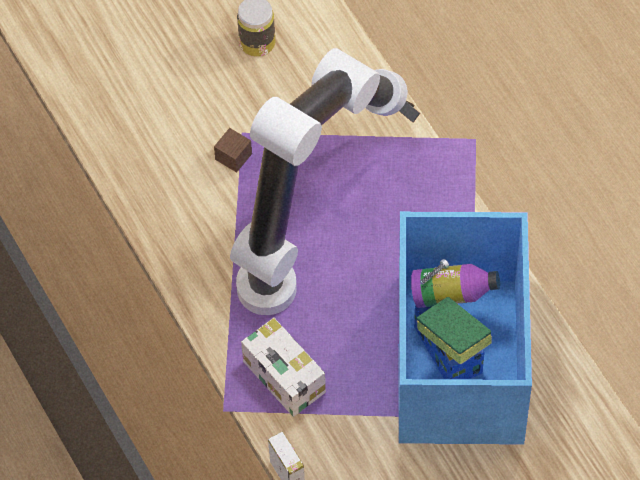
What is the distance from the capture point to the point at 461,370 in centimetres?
403.4

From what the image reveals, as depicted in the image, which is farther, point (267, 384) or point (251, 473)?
point (251, 473)

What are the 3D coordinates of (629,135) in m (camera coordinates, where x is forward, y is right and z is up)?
(4.994, 0.610, 0.206)

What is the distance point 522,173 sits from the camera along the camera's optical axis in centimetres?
495.7

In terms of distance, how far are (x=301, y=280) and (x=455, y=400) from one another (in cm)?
41.6

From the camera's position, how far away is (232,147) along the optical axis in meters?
4.247

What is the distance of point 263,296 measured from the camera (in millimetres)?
4123

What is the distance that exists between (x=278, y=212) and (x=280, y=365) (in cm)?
25.4

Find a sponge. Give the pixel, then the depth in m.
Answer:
(454, 330), 3.951 m

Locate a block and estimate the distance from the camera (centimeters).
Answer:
[233, 150], 424.4 centimeters

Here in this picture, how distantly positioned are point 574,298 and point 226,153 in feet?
2.967

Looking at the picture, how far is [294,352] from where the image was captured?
13.218 feet

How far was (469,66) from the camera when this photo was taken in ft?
16.659

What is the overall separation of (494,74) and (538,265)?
439 millimetres

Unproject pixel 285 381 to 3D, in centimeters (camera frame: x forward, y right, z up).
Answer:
(400.5, -5.5, -22.4)

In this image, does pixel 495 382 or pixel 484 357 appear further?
pixel 484 357

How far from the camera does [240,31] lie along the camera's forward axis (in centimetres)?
433.5

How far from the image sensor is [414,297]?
401.6cm

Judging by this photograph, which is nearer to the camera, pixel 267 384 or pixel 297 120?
pixel 297 120
